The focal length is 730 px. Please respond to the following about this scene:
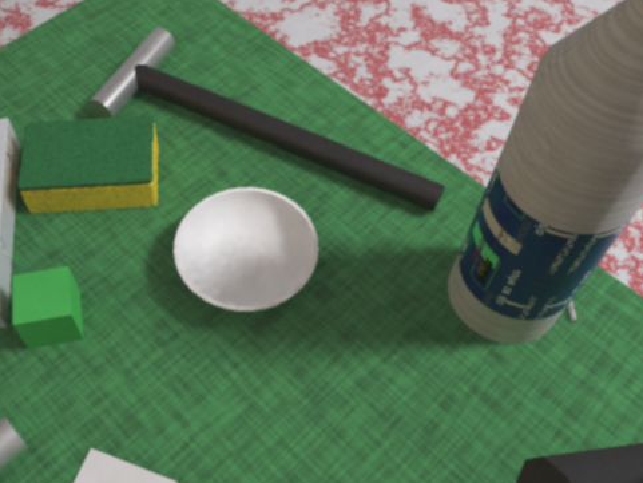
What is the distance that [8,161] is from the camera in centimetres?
61.1

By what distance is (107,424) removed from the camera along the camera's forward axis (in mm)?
524

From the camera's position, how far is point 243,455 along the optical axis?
520 millimetres

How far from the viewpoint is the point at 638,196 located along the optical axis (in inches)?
16.76

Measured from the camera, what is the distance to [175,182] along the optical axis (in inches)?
25.34

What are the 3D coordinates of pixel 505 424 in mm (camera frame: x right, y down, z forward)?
(132, 132, 546)

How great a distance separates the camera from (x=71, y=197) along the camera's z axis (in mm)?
602

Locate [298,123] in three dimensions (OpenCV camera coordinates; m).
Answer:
(-0.022, -0.111, 0.689)

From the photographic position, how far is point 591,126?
38.5 centimetres

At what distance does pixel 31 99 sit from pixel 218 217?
240mm

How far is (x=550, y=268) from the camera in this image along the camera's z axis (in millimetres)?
486

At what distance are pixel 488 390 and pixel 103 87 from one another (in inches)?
16.81

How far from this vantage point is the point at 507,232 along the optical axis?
481 millimetres

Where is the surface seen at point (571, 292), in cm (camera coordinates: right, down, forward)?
(17.1, 3.5, 52.3)
